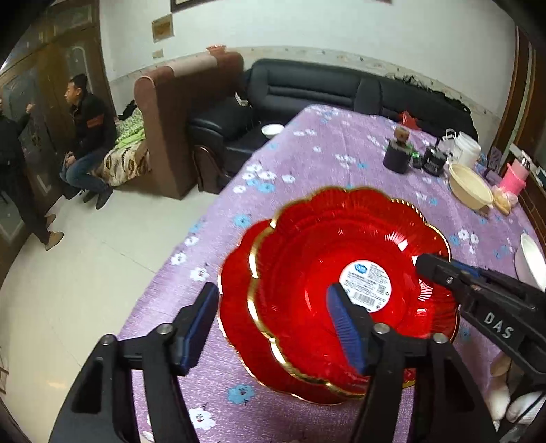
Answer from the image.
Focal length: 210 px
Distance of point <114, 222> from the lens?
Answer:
131.4 cm
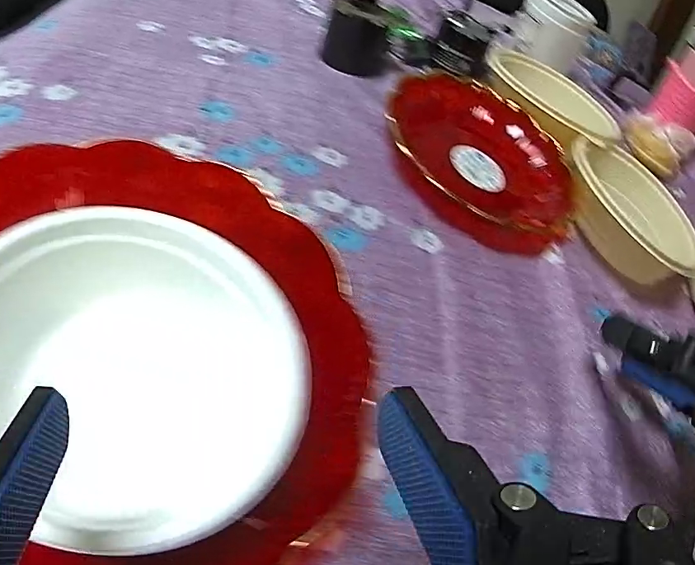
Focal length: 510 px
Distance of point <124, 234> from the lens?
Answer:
18.5 cm
